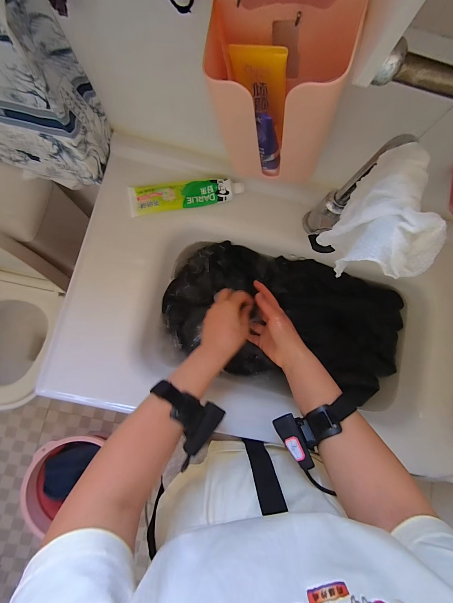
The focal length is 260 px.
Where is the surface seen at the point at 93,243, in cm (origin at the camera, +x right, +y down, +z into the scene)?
(-23.3, -10.2, 45.3)

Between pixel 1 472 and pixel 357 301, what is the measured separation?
158.1 cm

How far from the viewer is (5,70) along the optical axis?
12.52 inches

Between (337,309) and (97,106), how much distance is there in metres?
0.54

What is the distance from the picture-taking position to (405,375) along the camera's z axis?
1.700 ft

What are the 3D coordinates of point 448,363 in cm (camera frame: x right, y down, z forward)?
(41.9, 11.8, 48.9)

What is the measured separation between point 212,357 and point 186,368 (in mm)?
41

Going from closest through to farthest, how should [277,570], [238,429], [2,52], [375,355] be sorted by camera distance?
[277,570] < [2,52] < [238,429] < [375,355]

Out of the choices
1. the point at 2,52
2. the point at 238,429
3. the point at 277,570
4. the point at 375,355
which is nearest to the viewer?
the point at 277,570

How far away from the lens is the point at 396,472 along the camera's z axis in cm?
29.2

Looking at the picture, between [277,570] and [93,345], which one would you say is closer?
[277,570]

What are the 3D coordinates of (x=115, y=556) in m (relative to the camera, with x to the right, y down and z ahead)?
(-0.091, 0.209, 0.212)

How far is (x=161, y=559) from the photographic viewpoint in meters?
0.23

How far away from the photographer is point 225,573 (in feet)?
0.69

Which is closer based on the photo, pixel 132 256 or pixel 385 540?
pixel 385 540

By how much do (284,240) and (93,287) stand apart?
369 millimetres

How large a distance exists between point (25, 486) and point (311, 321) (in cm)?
120.5

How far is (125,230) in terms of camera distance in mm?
465

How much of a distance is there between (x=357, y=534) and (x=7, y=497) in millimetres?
1523

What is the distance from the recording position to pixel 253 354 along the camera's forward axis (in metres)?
0.51

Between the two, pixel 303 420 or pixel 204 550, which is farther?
pixel 303 420

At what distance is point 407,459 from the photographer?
46.3cm

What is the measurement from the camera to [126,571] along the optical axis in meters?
0.21
